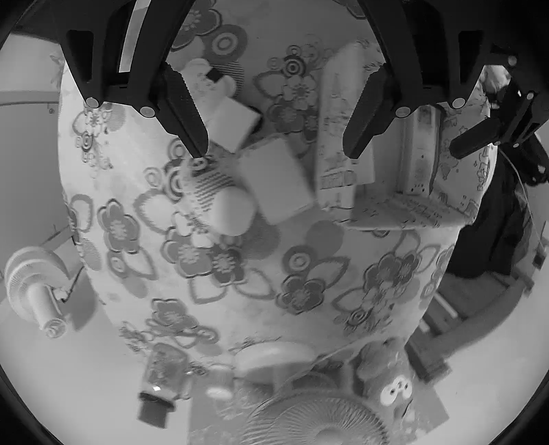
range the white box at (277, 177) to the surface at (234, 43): 6.5 inches
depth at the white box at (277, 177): 8.3 inches
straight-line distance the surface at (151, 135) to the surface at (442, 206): 14.3 inches
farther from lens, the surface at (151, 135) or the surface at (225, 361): the surface at (225, 361)
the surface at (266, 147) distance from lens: 7.8 inches
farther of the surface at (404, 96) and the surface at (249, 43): the surface at (249, 43)
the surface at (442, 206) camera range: 8.1 inches
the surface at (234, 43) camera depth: 7.1 inches
